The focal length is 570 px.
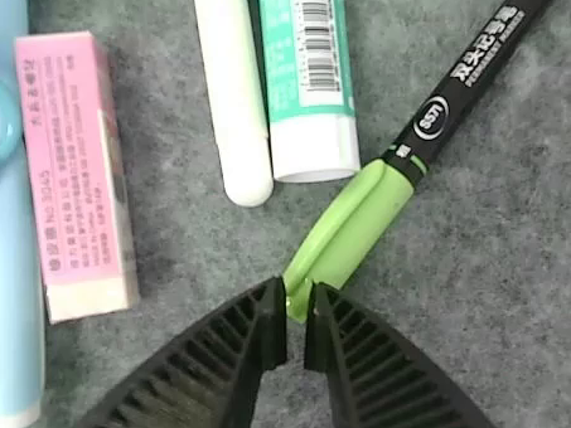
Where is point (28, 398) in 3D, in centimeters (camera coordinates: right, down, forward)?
(-5.3, 3.8, 12.3)

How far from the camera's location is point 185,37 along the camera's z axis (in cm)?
14.0

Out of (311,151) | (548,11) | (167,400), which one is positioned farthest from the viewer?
(548,11)

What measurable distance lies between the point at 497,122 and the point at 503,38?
0.021m

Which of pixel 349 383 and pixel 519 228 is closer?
pixel 349 383

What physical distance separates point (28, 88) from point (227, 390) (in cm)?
7.6

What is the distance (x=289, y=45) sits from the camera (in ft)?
0.413

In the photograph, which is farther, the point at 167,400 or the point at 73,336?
the point at 73,336

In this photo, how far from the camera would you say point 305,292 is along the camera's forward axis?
13.0cm

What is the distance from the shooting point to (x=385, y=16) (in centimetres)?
14.3

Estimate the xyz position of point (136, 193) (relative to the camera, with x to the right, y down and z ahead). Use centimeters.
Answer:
(-3.5, -0.5, 13.7)

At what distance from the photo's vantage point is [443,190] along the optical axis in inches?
5.55

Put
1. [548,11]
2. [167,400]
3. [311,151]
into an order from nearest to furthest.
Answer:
[167,400]
[311,151]
[548,11]

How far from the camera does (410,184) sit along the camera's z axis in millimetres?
131

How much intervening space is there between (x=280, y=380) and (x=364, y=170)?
0.054 m

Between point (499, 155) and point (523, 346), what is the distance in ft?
0.161

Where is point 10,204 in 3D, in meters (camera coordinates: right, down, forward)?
(-0.057, -0.002, 0.125)

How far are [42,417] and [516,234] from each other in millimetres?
120

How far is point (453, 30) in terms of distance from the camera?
14.4cm

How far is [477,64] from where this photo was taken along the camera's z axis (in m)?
0.136

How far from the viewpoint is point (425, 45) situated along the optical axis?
0.469ft

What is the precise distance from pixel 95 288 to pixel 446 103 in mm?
89
